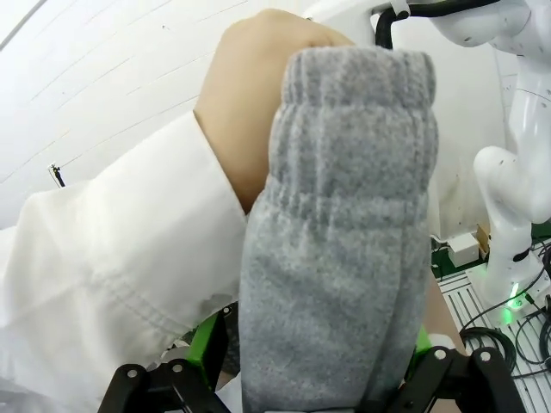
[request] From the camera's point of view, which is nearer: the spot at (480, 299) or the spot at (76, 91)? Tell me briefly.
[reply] The spot at (480, 299), it seems.
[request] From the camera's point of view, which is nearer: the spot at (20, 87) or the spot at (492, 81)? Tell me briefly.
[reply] The spot at (492, 81), it seems.
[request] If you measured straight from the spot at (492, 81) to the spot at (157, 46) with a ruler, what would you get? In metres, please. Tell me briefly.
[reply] That's roughly 1.93 m.
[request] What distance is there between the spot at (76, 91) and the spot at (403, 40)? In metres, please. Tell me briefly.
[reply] 1.99 m
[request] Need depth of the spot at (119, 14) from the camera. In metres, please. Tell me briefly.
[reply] The camera is 1.44 m from the spot at (119, 14).
